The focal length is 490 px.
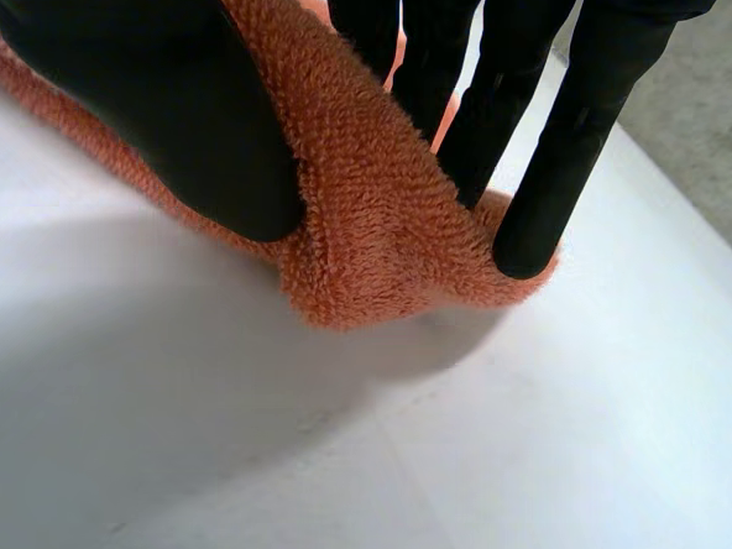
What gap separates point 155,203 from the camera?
0.448 ft

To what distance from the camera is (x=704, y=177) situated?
1.729 feet

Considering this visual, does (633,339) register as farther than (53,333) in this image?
Yes

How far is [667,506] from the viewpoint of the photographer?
0.184 metres

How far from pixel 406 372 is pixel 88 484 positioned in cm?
8.7

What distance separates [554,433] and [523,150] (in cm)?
22.9

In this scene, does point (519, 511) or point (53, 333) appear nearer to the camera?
point (53, 333)

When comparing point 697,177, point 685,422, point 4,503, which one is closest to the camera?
point 4,503

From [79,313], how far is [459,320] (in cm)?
11.9

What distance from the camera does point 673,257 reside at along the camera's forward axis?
37.3cm

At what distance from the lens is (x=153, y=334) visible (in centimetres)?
11.5

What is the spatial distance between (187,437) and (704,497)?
209 mm

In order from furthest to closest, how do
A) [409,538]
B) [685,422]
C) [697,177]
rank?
[697,177] > [685,422] > [409,538]

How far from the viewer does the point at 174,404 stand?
10.9cm

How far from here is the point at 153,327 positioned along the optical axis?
0.116m

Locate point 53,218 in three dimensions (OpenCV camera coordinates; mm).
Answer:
(-76, -14, 119)

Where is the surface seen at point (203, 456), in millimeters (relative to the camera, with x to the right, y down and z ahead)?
(-35, 39, 106)

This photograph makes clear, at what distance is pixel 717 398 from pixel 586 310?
0.329 feet

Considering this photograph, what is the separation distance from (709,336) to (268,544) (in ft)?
1.056

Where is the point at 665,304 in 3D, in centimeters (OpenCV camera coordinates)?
(18.8, 1.9, 30.2)

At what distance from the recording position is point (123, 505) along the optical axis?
9.4 cm

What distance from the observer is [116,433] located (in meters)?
0.100
